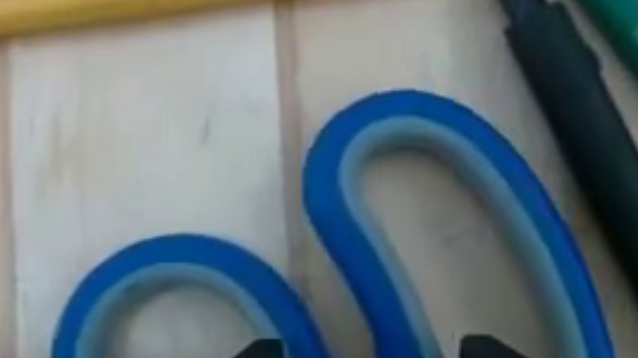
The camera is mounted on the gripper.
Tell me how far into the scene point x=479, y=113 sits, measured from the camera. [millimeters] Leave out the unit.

127

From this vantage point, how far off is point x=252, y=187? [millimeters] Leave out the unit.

124

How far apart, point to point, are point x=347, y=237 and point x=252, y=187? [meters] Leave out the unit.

0.019

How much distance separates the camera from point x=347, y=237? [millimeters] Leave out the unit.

115

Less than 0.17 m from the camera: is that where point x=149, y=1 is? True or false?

True

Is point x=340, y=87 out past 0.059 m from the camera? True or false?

True

